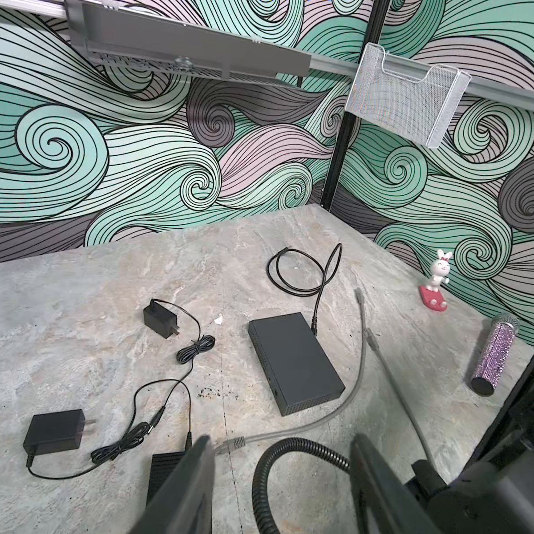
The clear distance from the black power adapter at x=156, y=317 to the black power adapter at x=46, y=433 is 0.148m.
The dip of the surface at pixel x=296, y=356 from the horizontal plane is 2 deg.
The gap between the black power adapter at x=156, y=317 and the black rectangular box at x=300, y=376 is 0.116m.
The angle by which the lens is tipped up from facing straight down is 55 deg.
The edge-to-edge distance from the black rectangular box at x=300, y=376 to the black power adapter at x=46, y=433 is 0.233m.
